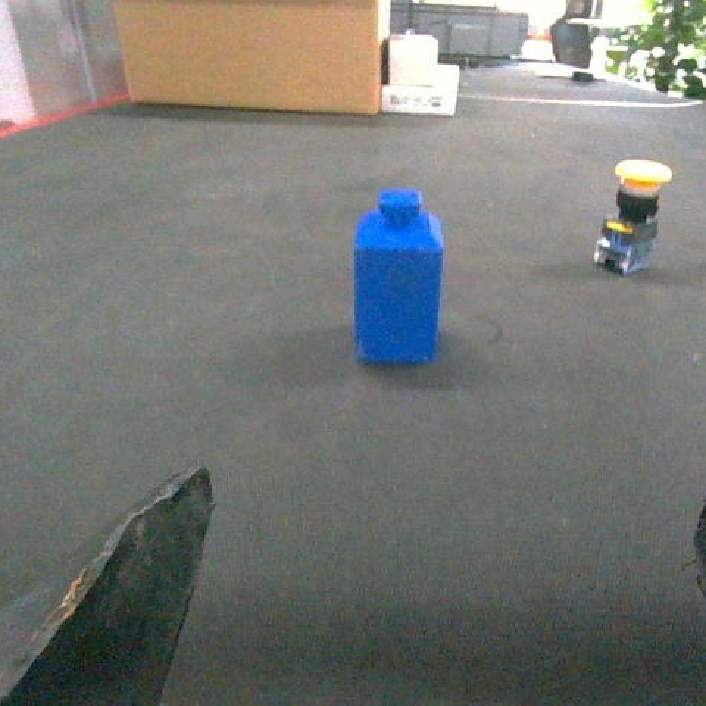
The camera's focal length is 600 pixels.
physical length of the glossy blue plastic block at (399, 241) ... 9.5 centimetres.
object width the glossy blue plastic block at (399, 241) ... 4.6 centimetres.
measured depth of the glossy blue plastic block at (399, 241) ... 31.1 centimetres.
